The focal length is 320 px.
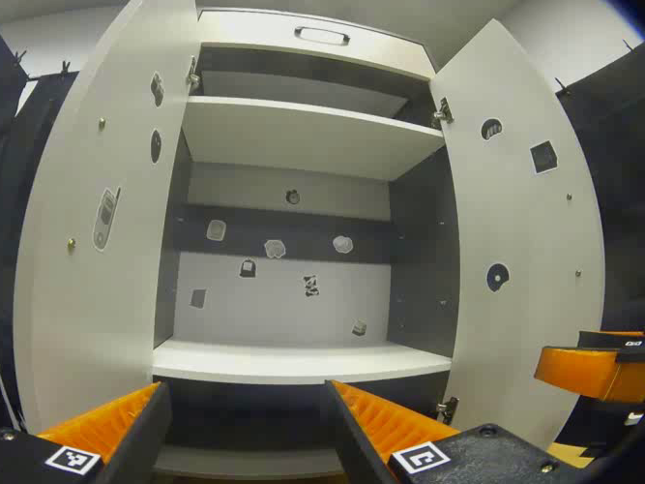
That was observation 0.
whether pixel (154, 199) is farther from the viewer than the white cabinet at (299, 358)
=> No.
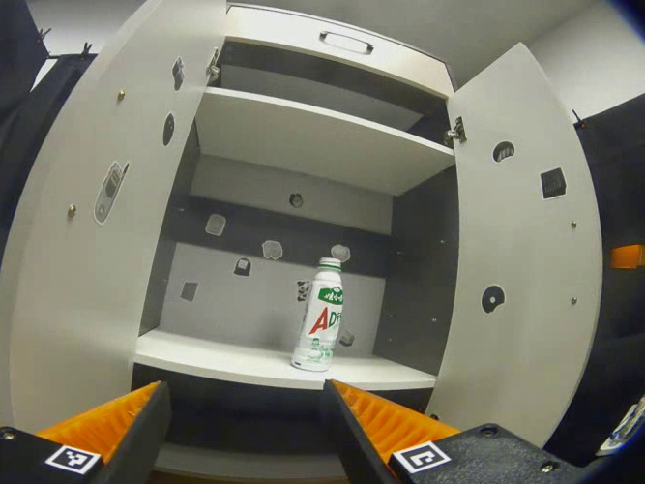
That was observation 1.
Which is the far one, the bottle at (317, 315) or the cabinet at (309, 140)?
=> The cabinet.
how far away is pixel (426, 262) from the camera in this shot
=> Approx. 62.7 cm.
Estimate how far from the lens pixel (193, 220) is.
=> Approx. 65.5 cm.
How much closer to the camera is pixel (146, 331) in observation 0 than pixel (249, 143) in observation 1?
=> 29.9 cm.
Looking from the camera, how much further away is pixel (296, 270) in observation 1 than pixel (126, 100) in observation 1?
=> Approx. 53.5 cm.
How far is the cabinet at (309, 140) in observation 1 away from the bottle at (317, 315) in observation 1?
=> Approx. 37.5 cm.
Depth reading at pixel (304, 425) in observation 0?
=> Approx. 57.9 cm.
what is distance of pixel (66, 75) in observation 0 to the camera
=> Approx. 77.4 cm.
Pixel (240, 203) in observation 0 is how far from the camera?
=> Approx. 70.2 cm.
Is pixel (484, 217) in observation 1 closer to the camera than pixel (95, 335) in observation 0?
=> No.
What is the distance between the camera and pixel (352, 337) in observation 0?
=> Approx. 74.3 cm.
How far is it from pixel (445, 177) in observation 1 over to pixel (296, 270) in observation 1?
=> Approx. 40.9 cm.
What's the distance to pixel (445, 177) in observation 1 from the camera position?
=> Approx. 60.7 cm.
